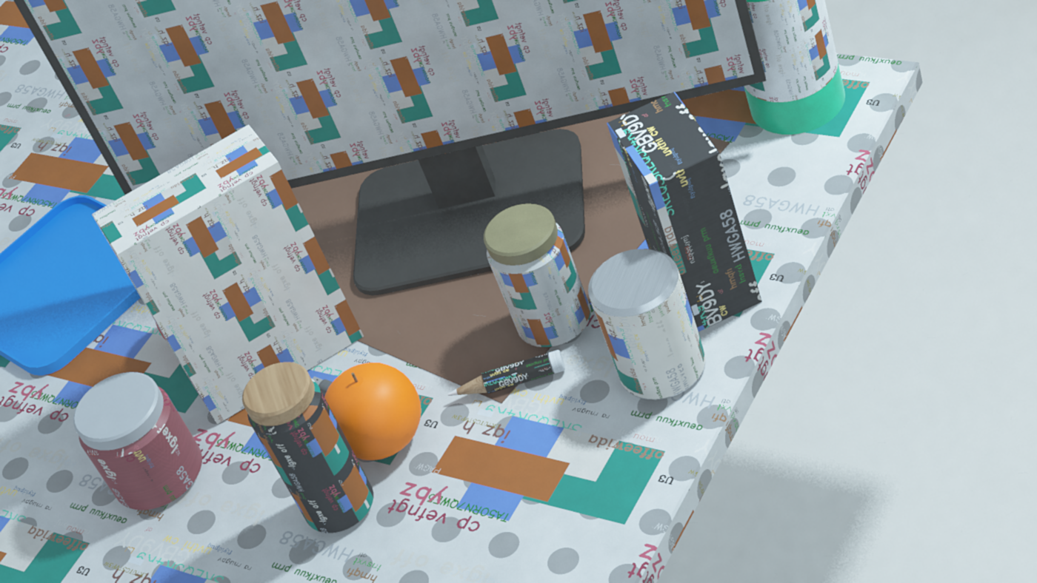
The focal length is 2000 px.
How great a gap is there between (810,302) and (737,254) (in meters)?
0.929

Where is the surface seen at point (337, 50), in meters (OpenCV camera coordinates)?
(-0.157, -0.209, 1.730)

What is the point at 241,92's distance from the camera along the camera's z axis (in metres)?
1.761

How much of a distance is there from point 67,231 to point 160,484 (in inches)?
16.79

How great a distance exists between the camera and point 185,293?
1.676 meters

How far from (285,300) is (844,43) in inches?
54.71

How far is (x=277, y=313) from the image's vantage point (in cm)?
173.4

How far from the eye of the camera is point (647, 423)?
1.629 m

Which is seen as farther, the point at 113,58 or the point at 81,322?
the point at 81,322

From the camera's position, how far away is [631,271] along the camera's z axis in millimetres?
1598

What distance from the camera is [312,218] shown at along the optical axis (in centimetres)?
193.2

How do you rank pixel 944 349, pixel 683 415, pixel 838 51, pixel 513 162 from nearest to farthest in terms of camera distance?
pixel 683 415, pixel 513 162, pixel 944 349, pixel 838 51

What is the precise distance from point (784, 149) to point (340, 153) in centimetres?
40.3

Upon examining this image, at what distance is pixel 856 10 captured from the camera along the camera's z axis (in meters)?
2.933

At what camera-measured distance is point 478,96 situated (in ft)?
5.796

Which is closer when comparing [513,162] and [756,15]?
[756,15]

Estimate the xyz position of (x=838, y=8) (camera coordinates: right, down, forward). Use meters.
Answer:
(0.472, -0.418, 2.949)
